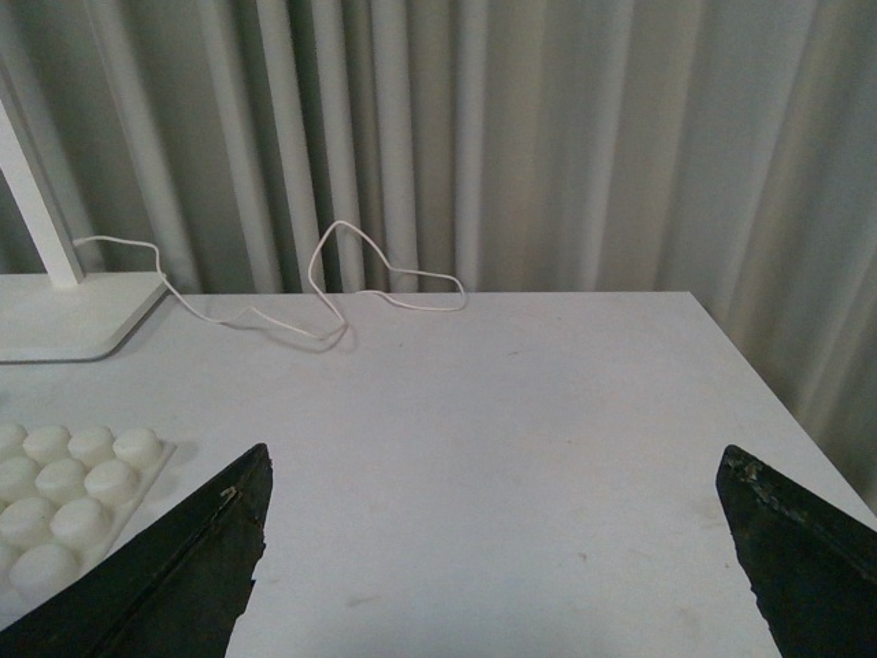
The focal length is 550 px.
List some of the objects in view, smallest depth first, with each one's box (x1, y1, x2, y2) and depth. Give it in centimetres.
1. white egg tray: [0, 425, 174, 629], 32.5 cm
2. white monitor stand: [0, 95, 164, 362], 54.2 cm

